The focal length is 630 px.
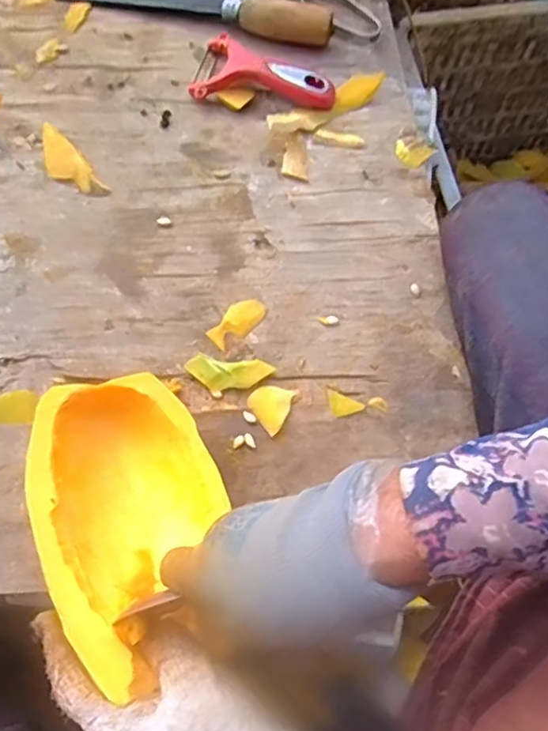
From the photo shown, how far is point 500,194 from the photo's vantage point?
18.83 inches

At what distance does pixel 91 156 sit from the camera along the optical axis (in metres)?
0.551

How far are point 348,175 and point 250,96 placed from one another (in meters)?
0.116

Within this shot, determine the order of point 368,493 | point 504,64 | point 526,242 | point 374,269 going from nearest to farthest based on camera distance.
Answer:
1. point 368,493
2. point 526,242
3. point 374,269
4. point 504,64

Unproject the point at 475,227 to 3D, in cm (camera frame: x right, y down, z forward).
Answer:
(15.0, -10.1, 47.4)

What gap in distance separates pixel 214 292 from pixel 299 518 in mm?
255

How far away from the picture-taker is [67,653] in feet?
1.076

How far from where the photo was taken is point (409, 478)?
0.896ft

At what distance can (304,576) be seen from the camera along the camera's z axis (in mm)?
262

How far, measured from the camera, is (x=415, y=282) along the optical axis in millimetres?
504

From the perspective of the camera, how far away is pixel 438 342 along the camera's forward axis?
0.485 meters

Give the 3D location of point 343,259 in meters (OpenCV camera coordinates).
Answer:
(0.056, -0.084, 0.513)

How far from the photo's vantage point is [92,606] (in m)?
0.340

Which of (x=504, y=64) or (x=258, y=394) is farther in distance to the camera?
(x=504, y=64)

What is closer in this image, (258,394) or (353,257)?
(258,394)

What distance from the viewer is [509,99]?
0.879m

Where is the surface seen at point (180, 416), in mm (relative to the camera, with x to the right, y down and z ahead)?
(-62, 34, 413)

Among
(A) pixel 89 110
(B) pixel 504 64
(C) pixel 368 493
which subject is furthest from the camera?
(B) pixel 504 64

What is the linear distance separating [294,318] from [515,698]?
298mm

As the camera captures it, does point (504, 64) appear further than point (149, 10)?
Yes

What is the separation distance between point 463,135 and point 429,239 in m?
0.476

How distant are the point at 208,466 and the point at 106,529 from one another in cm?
8.2

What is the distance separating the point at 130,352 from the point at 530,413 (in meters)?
0.288
